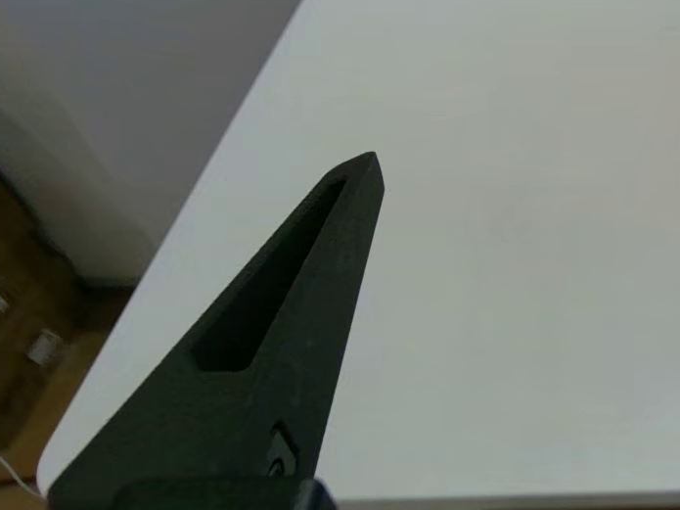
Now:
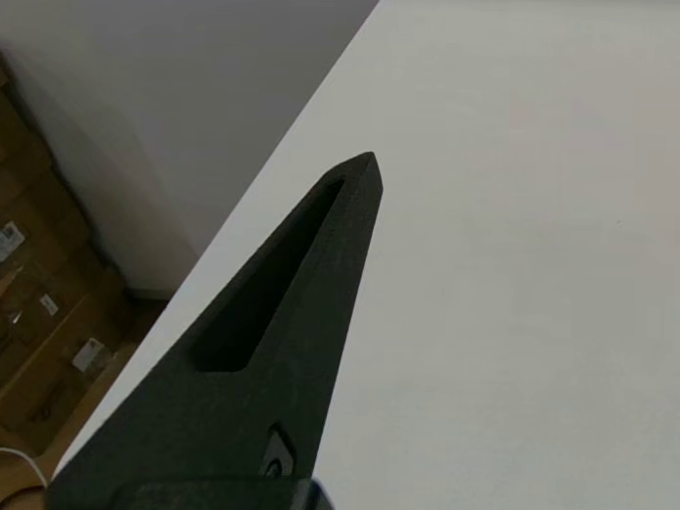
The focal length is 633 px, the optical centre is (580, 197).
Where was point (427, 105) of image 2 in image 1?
[376, 83]
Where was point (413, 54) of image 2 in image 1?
[359, 30]
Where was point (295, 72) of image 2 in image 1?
[238, 50]
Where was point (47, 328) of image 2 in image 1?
out of view
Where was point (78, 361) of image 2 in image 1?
[35, 355]
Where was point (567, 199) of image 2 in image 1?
[521, 171]
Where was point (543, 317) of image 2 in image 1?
[503, 288]
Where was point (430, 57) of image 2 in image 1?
[376, 33]
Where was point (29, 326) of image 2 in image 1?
out of view
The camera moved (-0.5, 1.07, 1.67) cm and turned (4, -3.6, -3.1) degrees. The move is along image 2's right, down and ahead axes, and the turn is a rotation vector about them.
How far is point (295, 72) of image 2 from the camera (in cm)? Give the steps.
Match in image 1: (238, 50)
Lens distortion: small
Without the rotation = (238, 50) rotated by (-4, 3.6, 3.1) degrees = (299, 83)
Disparity in y = 83 − 72 = 11 px
Pixels from centre = 83 − 197 = -114 px
Depth = (focal length × move down − pixels from centre × move ahead) / disparity = (633 × 1.07 − (-114) × 1.67) / 11 = (677.31 − (-190.38)) / 11 = 867.69 / 11 = 78.9 cm
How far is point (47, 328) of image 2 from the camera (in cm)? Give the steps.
Match in image 1: out of view, so can't triangulate
Estimated depth ≈ 96.1 cm
